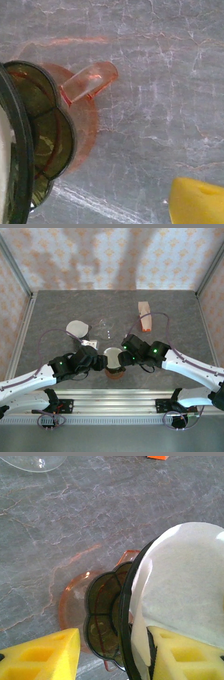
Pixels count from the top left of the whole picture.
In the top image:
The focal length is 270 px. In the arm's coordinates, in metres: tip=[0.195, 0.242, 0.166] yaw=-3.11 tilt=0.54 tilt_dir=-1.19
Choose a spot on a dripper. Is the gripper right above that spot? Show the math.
Dripper: at (38, 125)
Spot straight below the gripper: (115, 137)
Error right in the image ≈ -0.037 m
Error up in the image ≈ 0.017 m
Image right, in the arm's axes = (cos(yaw), sin(yaw)) = (cos(-3.11), sin(-3.11)) = (-1.000, -0.032)
Image up, in the arm's axes = (-sin(yaw), cos(yaw)) = (0.032, -1.000)
Move = error right × image right + error up × image up = -0.037 × (-1.000, -0.032) + 0.017 × (0.032, -1.000) = (0.038, -0.016) m
Target = tip + move = (0.195, 0.242) + (0.038, -0.016) = (0.233, 0.226) m
Length of the move = √(0.038² + (-0.016)²) = 0.041 m
Lined up (within 0.02 m)? 0.041 ≥ 0.02, so no
